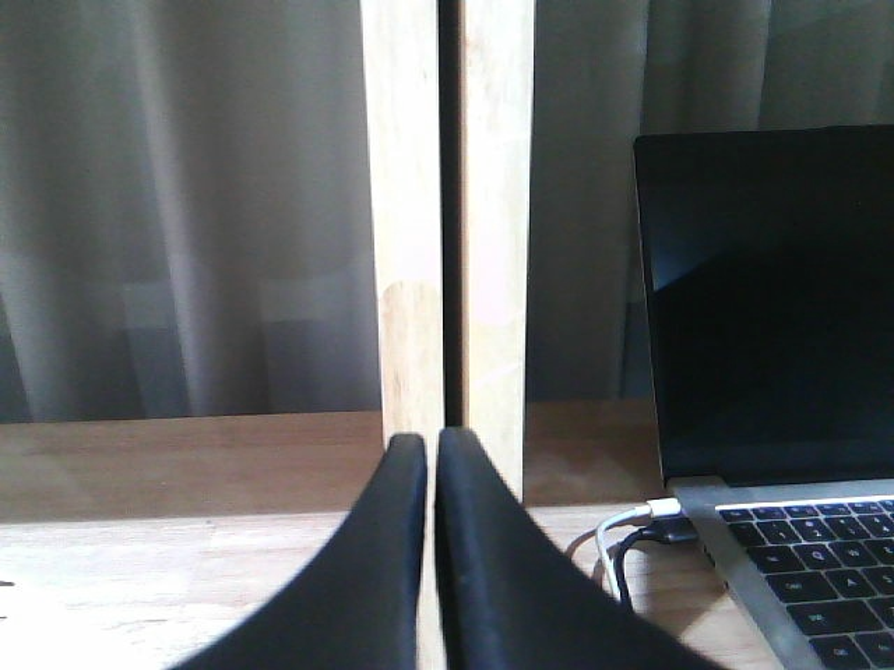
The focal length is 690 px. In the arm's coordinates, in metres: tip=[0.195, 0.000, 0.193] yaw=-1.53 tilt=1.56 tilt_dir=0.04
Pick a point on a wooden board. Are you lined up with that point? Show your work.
Wooden board: at (169, 559)
Spot straight below the gripper: below the picture
Offset right in the picture ≈ -0.147 m
Offset up in the picture ≈ 0.203 m
Picture right, in the arm's axes = (cos(yaw), sin(yaw)) = (cos(-1.53), sin(-1.53)) = (0.041, -0.999)
Picture up, in the arm's axes = (-sin(yaw), cos(yaw)) = (0.999, 0.041)
Move = offset right × picture right + offset up × picture up = -0.147 × (0.041, -0.999) + 0.203 × (0.999, 0.041) = (0.197, 0.155) m
Goal = tip + move = (0.195, 0.000) + (0.197, 0.155) = (0.392, 0.155) m
Length of the move = √(0.197² + 0.155²) = 0.251 m
Lined up (within 0.02 m)? 0.251 ≥ 0.02, so no
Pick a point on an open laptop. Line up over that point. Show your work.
Open laptop: at (767, 337)
Spot straight below the gripper: below the picture
Offset right in the picture ≈ 0.208 m
Offset up in the picture ≈ 0.285 m
Picture right, in the arm's axes = (cos(yaw), sin(yaw)) = (cos(-1.53), sin(-1.53)) = (0.041, -0.999)
Picture up, in the arm's axes = (-sin(yaw), cos(yaw)) = (0.999, 0.041)
Move = offset right × picture right + offset up × picture up = 0.208 × (0.041, -0.999) + 0.285 × (0.999, 0.041) = (0.293, -0.196) m
Goal = tip + move = (0.195, 0.000) + (0.293, -0.196) = (0.488, -0.196) m
Length of the move = √(0.293² + (-0.196)²) = 0.353 m
Lined up to begin with (within 0.02 m)? 0.353 ≥ 0.02, so no
